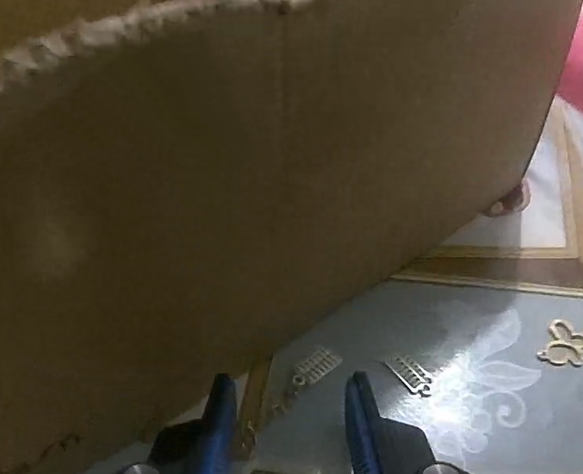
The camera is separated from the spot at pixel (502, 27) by 4.4 inches.
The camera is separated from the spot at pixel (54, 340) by 3.2 inches.
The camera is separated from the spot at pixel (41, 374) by 3.3 inches.
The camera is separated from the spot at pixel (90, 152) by 2.5 inches.
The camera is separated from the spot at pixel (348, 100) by 3.6 inches.
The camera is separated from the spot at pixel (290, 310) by 5.2 inches.
